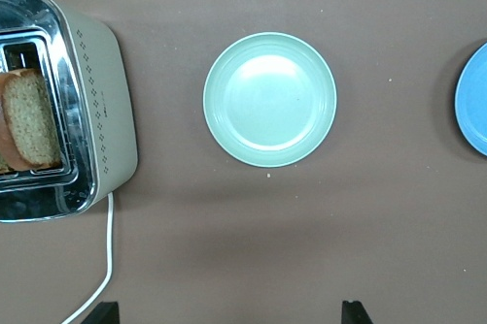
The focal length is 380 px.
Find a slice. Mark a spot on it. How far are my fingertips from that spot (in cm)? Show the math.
Where the fingertips would meet: pixel (232, 309), depth ≈ 16.4 cm
Slice: pixel (17, 110), depth ≈ 37.5 cm
Forward = object depth − fingertip depth = 37.5 − 16.4 = 21.1 cm
Right of the fingertips ≈ -22.9 cm
Down from the fingertips ≈ -12.0 cm
Straight-line distance = √(forward² + right² + down²) = √(21.1² + (-22.9)² + (-12.0)²) = 33.4 cm
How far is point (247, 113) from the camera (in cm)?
57.9
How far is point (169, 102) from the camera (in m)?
0.581
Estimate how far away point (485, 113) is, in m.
0.583
